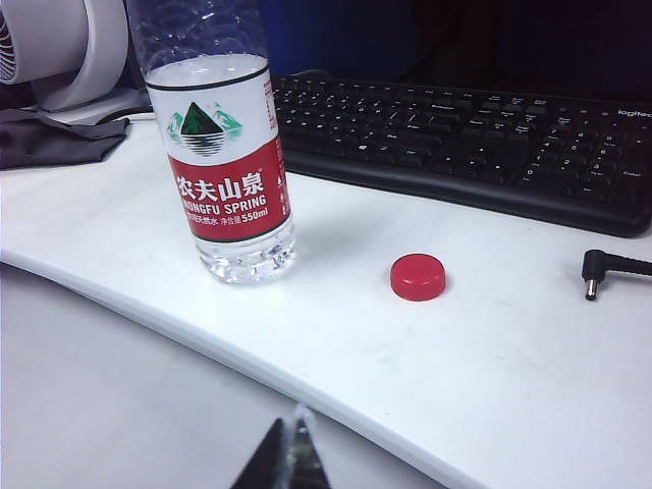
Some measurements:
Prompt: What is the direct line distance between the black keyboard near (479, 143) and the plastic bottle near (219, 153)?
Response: 22.0 centimetres

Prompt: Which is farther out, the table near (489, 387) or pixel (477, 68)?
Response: pixel (477, 68)

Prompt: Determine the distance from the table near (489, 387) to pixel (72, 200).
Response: 38.4 centimetres

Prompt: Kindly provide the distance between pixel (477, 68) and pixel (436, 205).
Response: 17.9 centimetres

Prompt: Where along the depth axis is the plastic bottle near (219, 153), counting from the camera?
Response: 23.7 centimetres

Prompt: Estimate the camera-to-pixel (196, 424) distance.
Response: 22.6 centimetres

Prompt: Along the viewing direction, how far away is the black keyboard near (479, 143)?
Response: 36.7 centimetres

